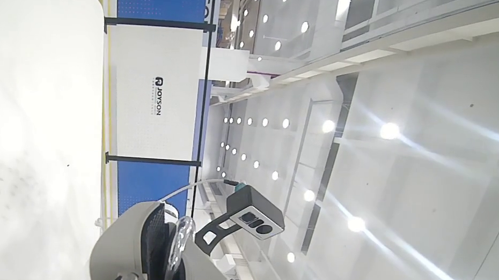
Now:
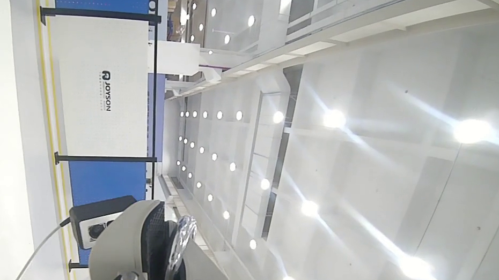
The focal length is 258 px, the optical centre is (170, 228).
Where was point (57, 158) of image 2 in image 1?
[107, 158]
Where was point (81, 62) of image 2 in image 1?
[136, 69]
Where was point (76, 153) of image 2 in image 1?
[125, 154]
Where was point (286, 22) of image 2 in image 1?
[342, 29]
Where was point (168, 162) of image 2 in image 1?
[208, 167]
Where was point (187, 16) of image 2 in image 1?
[238, 22]
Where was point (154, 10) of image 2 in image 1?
[208, 18]
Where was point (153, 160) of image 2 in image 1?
[197, 165]
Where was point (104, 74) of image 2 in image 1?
[157, 80]
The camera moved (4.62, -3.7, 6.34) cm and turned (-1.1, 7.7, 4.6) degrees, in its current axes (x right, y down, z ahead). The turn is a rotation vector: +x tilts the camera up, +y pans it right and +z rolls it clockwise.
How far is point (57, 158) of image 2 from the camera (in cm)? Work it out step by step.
Same point in image 1: (107, 158)
Lens distortion: small
With the camera's turn undone = (107, 158) rotated by (1.1, -7.7, -4.6) degrees = (62, 156)
Shift in x = 62 - 57 = 5 px, too small to triangulate
Depth by eye: about 295.2 cm
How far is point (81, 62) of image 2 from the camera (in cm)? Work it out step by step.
Same point in image 1: (136, 69)
Lens distortion: small
With the camera's turn undone = (136, 69) rotated by (1.1, -7.7, -4.6) degrees = (86, 62)
Shift in x = 86 - 81 = 5 px, too small to triangulate
Depth by eye: about 257.3 cm
